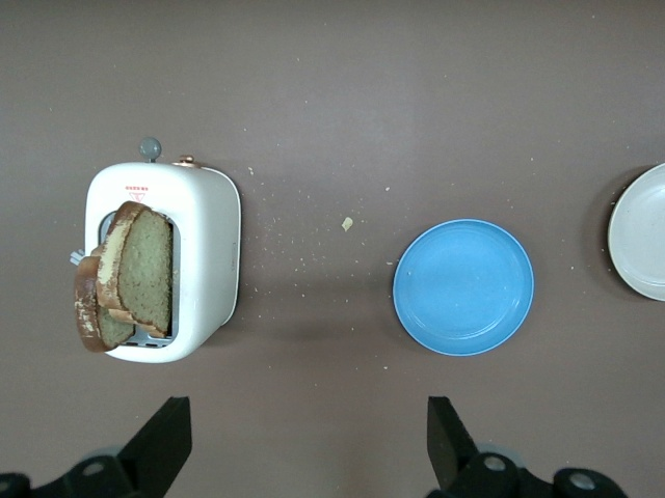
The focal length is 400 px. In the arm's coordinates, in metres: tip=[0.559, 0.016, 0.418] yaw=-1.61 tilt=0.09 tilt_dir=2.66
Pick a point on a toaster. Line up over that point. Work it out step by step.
Toaster: at (197, 197)
Spot straight below the gripper: (340, 246)
Offset right in the picture ≈ -0.148 m
Offset up in the picture ≈ 0.078 m
Picture right, in the arm's axes = (cos(yaw), sin(yaw)) = (cos(-1.61), sin(-1.61)) = (-0.039, -0.999)
Picture up, in the arm's axes = (-sin(yaw), cos(yaw)) = (0.999, -0.039)
Move = offset right × picture right + offset up × picture up = -0.148 × (-0.039, -0.999) + 0.078 × (0.999, -0.039) = (0.084, 0.145) m
Target = tip + move = (0.559, 0.016) + (0.084, 0.145) = (0.643, 0.161) m
Distance to move = √(0.084² + 0.145²) = 0.168 m
Lined up before moving (within 0.02 m)? 0.168 ≥ 0.02, so no
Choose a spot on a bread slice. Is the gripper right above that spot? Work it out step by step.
Bread slice: at (135, 282)
Spot straight below the gripper: (340, 246)
Offset right in the picture ≈ -0.185 m
Offset up in the picture ≈ 0.003 m
Picture right, in the arm's axes = (cos(yaw), sin(yaw)) = (cos(-1.61), sin(-1.61)) = (-0.039, -0.999)
Picture up, in the arm's axes = (-sin(yaw), cos(yaw)) = (0.999, -0.039)
Move = offset right × picture right + offset up × picture up = -0.185 × (-0.039, -0.999) + 0.003 × (0.999, -0.039) = (0.010, 0.185) m
Target = tip + move = (0.559, 0.016) + (0.010, 0.185) = (0.569, 0.201) m
Distance to move = √(0.010² + 0.185²) = 0.185 m
Lined up (within 0.02 m)? 0.185 ≥ 0.02, so no
